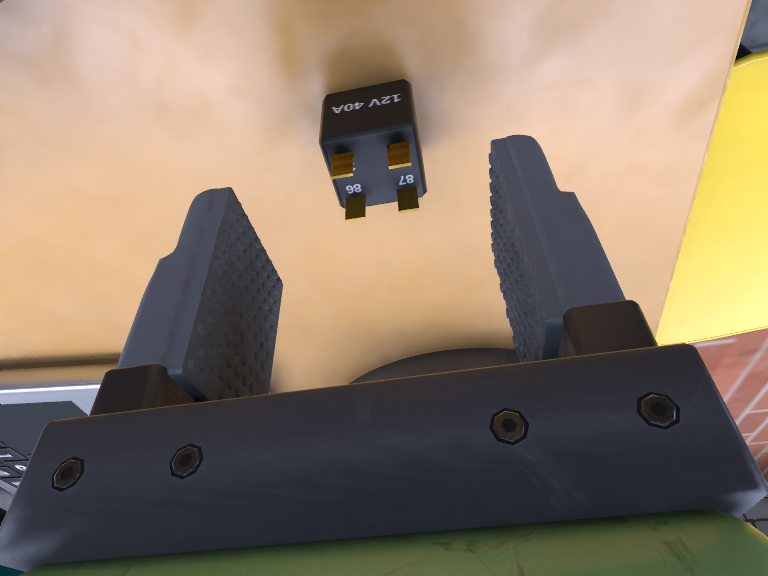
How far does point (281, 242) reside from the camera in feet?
0.663

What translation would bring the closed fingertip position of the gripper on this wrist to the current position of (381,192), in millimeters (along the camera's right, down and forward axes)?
(2, -12, 21)

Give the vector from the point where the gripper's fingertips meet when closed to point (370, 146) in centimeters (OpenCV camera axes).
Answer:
(-0.1, -2.2, 0.8)

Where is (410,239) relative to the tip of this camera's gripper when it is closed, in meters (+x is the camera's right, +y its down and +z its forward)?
(0.014, -0.002, 0.073)

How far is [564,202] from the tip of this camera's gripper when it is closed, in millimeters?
52

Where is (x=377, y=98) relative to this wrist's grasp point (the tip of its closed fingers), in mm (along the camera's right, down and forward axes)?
(1, -38, 14)

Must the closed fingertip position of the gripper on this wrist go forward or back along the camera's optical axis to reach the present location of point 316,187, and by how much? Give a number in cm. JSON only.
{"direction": "forward", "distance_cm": 5.1}

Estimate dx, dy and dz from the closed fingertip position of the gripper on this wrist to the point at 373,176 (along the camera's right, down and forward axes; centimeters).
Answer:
(0.0, -1.5, 1.6)

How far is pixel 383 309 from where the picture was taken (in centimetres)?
23.9

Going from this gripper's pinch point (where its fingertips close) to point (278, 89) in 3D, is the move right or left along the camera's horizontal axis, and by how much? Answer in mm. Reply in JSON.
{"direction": "left", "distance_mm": 30}

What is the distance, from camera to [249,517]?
2.38 inches

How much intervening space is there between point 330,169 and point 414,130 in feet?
0.089

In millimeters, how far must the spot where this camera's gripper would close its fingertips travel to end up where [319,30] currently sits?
58

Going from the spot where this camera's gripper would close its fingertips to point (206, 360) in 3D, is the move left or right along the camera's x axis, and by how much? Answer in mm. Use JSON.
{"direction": "left", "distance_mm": 31}

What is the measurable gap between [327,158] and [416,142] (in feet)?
0.085

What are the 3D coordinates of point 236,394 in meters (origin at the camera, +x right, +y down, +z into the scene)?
(-0.032, 0.023, 0.106)

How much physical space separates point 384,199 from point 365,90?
1.29 inches

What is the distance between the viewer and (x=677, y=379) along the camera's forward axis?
61 mm

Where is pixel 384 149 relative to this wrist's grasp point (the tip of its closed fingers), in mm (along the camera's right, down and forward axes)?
(3, -22, 9)

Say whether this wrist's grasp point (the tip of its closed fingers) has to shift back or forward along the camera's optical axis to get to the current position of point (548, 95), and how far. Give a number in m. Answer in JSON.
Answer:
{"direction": "forward", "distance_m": 0.026}
